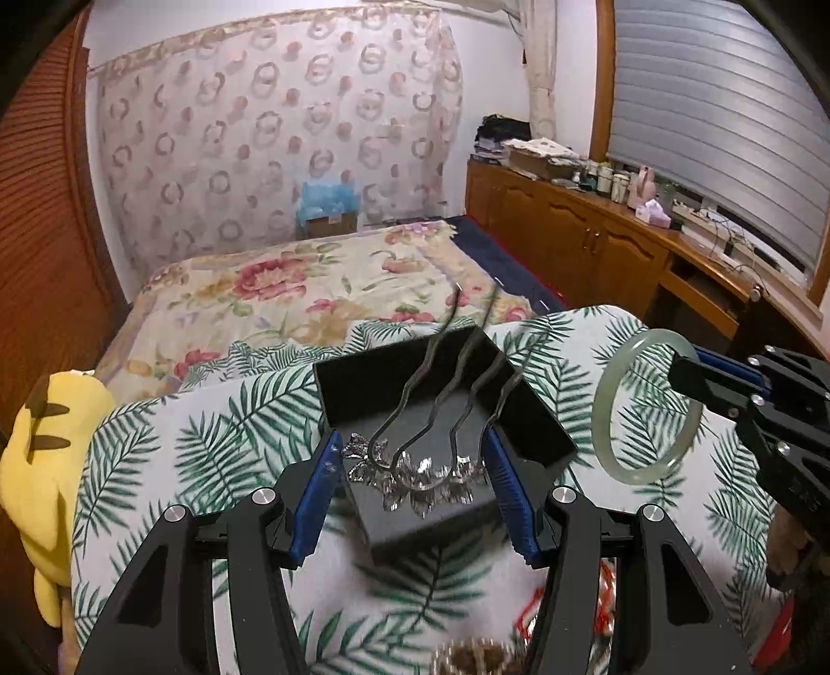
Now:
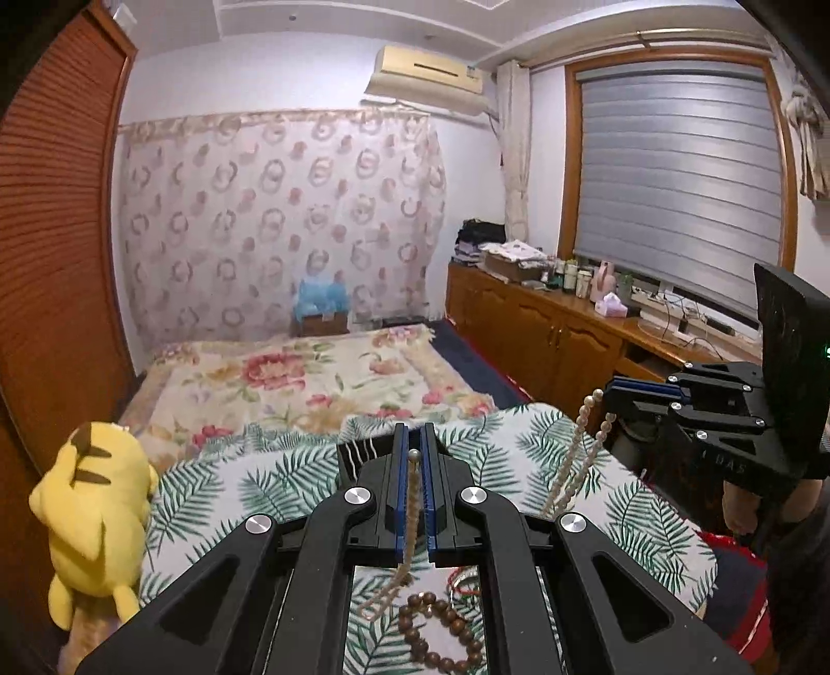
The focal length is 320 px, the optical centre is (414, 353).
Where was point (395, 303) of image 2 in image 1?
[409, 202]
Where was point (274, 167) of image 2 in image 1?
[266, 70]
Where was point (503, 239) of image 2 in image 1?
[529, 137]
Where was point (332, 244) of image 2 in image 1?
[336, 143]
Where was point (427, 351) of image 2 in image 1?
[449, 248]
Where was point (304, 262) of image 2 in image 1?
[306, 164]
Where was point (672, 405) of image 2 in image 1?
moved
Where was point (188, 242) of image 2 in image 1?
[175, 162]
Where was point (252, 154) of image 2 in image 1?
[240, 62]
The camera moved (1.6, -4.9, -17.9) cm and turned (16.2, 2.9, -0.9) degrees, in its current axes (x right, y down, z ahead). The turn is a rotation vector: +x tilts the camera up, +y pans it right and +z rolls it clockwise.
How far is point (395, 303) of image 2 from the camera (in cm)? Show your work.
Same point in image 1: (409, 202)
Lens distortion: too large to triangulate
Estimated depth ≈ 233.4 cm
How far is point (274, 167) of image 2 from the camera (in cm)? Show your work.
Same point in image 1: (266, 70)
Lens distortion: too large to triangulate
Estimated depth ≈ 163.5 cm
